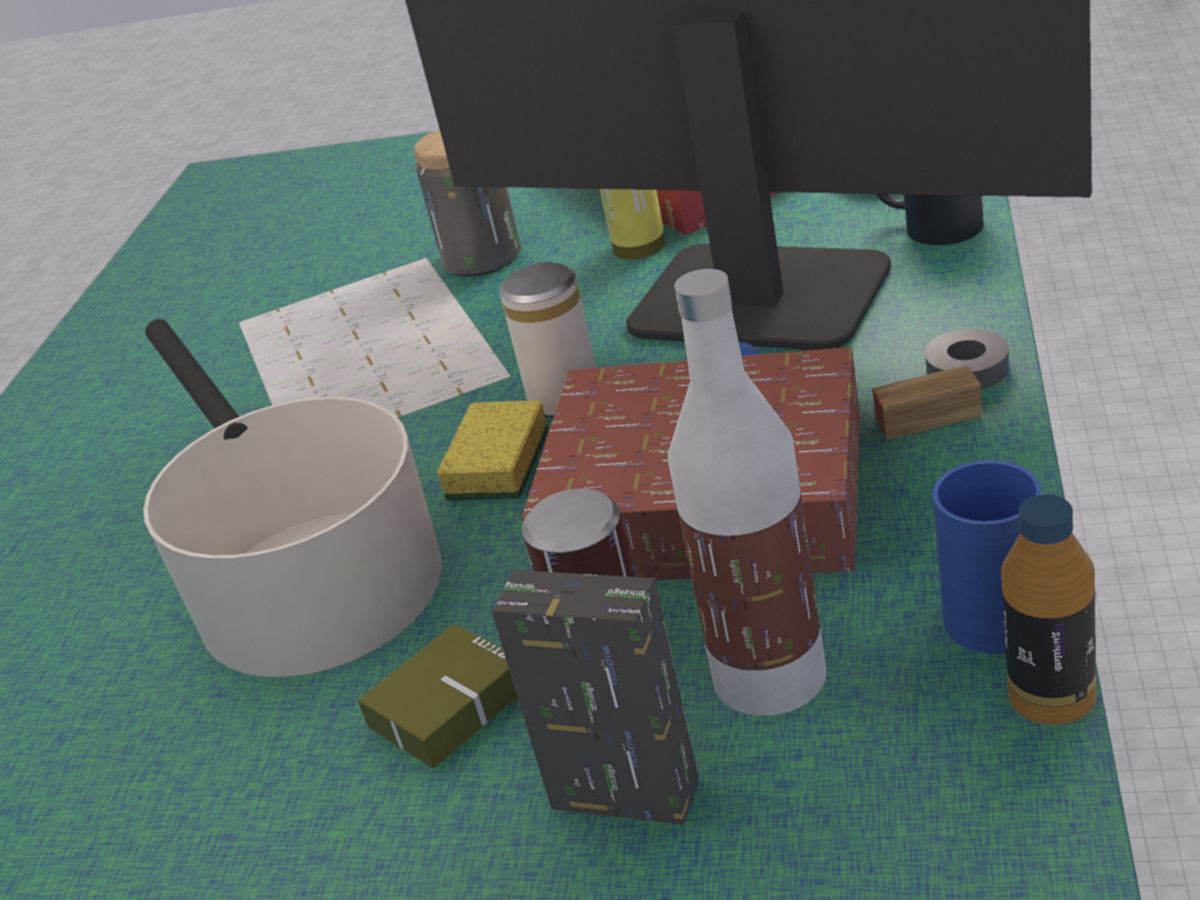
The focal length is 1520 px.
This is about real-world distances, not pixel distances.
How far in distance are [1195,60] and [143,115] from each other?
3.267 m

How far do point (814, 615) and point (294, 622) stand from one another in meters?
0.372

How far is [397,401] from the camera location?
1.406 metres

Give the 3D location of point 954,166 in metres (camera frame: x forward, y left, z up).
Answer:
(1.271, -0.296, 0.237)

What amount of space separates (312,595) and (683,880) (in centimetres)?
34.4

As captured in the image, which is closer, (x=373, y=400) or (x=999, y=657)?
(x=999, y=657)

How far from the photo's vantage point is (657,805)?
0.921 metres

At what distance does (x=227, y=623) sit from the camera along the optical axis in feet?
3.585

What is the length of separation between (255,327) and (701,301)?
0.855 meters

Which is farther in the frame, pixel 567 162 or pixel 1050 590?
pixel 567 162

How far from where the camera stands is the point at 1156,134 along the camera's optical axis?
3.554 m

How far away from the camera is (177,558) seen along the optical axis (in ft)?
3.516

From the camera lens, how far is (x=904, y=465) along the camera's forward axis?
46.42 inches

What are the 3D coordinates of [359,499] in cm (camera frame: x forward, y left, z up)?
(125.4, 19.8, -4.1)

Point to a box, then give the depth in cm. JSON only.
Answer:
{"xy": [440, 695], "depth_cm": 102.2}

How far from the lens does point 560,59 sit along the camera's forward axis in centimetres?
136.8

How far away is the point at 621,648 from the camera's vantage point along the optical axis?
0.849m
